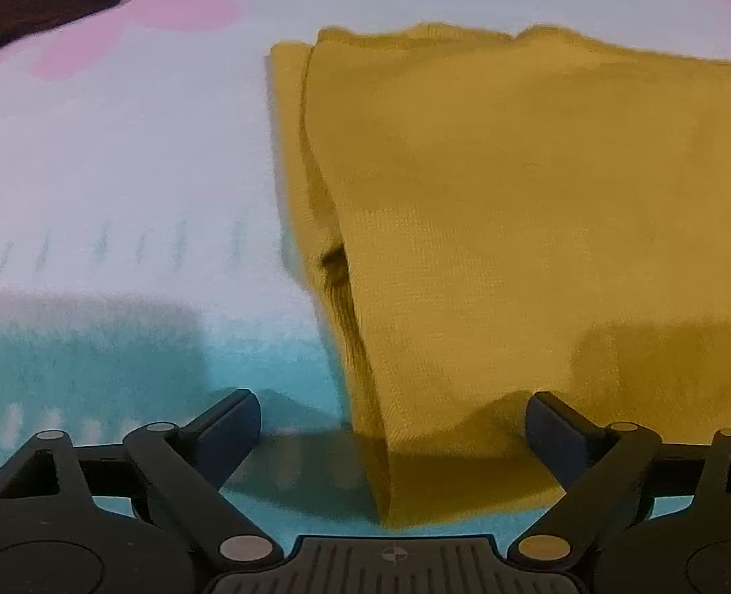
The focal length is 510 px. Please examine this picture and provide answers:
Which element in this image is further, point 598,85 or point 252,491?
point 598,85

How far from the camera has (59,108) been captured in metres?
0.232

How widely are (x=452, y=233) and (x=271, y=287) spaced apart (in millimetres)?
65

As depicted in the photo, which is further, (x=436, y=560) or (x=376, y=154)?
(x=376, y=154)

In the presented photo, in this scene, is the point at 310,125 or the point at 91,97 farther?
the point at 91,97

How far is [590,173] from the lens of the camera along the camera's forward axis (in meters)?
0.178

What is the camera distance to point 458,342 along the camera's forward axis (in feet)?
0.473

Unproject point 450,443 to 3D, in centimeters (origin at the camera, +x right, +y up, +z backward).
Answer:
(2.3, -4.0, -13.3)

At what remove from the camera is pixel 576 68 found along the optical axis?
21.8 centimetres

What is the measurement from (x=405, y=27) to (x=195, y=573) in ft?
0.922

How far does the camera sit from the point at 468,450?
0.435 ft

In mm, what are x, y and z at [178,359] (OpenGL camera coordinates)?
(-63, -21, -161)

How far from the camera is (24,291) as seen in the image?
17.4 centimetres

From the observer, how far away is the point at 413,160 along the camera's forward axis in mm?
178

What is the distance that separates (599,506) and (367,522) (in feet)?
0.259

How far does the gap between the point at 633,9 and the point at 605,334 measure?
0.949ft

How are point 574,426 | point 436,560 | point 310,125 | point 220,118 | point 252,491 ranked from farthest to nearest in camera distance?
point 220,118
point 310,125
point 252,491
point 574,426
point 436,560

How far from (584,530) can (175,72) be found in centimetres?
27.2

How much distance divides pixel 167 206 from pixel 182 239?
20mm

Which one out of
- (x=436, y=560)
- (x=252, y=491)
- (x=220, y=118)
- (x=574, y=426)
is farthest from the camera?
(x=220, y=118)

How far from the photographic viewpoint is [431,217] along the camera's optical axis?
16.0cm

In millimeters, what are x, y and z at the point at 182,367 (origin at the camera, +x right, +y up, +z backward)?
(-61, -23, -160)

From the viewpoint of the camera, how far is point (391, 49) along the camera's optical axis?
226 millimetres
